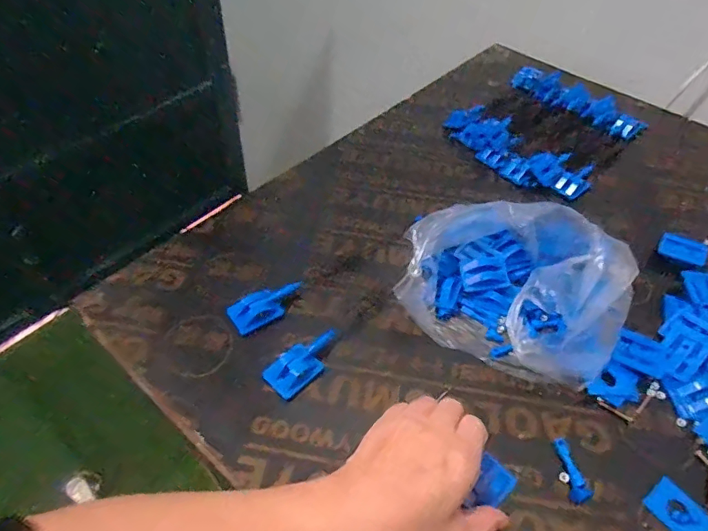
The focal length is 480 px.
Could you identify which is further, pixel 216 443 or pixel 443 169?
pixel 443 169

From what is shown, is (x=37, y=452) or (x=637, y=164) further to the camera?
(x=637, y=164)

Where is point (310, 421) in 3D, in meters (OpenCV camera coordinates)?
(-0.035, 0.128, 0.396)

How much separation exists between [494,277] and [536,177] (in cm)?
21.5

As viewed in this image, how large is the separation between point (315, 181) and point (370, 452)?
1.171 ft

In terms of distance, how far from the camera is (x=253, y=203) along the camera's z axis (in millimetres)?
545

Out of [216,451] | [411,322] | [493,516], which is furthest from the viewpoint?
[411,322]

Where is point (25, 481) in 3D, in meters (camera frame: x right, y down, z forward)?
(-0.264, 0.174, 0.386)

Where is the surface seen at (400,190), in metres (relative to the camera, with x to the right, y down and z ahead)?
(0.057, -0.092, 0.595)

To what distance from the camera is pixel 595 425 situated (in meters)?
0.402

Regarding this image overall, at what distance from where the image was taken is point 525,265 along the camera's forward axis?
46.4 centimetres

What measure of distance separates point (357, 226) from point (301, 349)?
174 mm

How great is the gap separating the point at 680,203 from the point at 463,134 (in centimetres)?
28.0

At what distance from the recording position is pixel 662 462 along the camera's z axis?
1.267ft

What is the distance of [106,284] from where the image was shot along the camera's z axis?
464 millimetres

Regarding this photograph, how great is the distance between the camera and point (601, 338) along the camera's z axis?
0.439 m

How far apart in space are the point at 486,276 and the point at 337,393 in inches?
7.21

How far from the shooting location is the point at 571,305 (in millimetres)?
440

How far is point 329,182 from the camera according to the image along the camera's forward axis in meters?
0.592

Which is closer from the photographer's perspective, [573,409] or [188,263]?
[573,409]

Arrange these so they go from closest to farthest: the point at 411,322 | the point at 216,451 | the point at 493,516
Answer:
the point at 493,516 < the point at 216,451 < the point at 411,322

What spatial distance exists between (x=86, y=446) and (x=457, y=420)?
31.0 cm

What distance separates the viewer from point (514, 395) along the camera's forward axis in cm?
41.5
